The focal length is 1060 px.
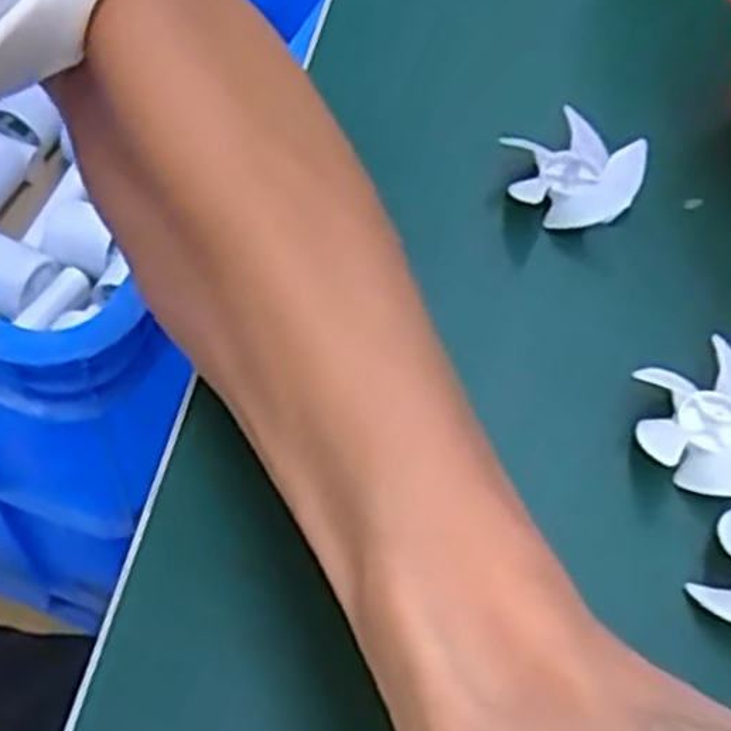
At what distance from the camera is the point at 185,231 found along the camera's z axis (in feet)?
0.80

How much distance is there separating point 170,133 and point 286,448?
0.08m

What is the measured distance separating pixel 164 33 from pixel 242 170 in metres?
0.04

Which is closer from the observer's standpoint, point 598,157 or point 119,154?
point 119,154

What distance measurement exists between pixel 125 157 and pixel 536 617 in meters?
0.16

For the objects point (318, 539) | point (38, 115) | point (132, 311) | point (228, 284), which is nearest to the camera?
point (318, 539)

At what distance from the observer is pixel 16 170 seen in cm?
88.3

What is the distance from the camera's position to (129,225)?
277 millimetres

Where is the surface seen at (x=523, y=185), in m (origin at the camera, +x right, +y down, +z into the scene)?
(0.048, -0.055, 0.325)

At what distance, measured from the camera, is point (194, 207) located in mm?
240

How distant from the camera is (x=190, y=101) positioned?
24.5 cm

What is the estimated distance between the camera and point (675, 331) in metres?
0.29

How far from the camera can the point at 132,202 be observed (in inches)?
10.58

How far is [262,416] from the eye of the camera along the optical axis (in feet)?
0.74

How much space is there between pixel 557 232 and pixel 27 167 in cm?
66.7

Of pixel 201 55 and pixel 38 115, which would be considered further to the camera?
pixel 38 115

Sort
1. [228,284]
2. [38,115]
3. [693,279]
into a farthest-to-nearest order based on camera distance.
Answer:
[38,115] > [693,279] > [228,284]

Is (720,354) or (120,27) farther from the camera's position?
(720,354)

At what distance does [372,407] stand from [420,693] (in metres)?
0.06

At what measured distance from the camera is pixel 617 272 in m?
0.31

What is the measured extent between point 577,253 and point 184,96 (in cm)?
12.9

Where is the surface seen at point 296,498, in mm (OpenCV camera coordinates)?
(-14, 27, 214)

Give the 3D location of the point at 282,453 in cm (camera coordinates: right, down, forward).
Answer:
(-1.7, 1.8, 21.8)
